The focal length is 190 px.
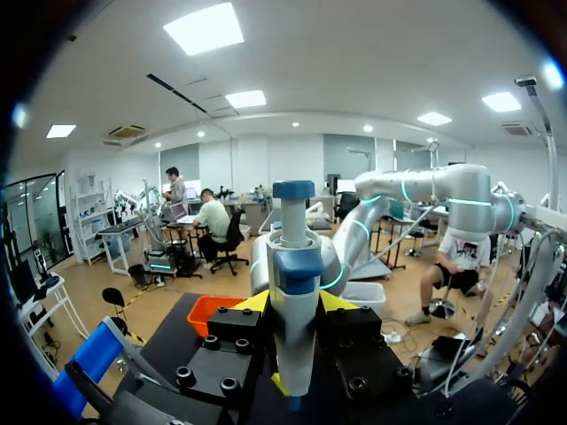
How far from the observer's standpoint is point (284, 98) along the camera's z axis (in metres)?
2.728

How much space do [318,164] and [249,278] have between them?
394.9 cm

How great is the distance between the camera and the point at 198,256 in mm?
2953

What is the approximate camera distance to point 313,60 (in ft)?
5.069

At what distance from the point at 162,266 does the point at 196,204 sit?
10.458 feet

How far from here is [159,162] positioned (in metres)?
5.019

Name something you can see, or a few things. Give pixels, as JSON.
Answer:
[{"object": "pipette", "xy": [294, 265]}]

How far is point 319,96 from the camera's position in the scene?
2664 mm

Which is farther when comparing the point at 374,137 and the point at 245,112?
the point at 374,137

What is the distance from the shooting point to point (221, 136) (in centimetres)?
463.7

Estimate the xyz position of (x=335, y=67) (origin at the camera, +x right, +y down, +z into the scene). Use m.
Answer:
(0.520, -1.876, 1.678)

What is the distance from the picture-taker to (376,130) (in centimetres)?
424.4

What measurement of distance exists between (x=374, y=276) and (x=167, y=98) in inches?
153.72

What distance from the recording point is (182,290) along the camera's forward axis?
1.965m

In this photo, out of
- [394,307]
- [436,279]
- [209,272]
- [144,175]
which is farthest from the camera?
[144,175]

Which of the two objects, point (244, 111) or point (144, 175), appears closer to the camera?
point (244, 111)

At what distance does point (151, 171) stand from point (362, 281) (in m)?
6.579

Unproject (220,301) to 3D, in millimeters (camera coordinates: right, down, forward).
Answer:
(-270, 299, 622)
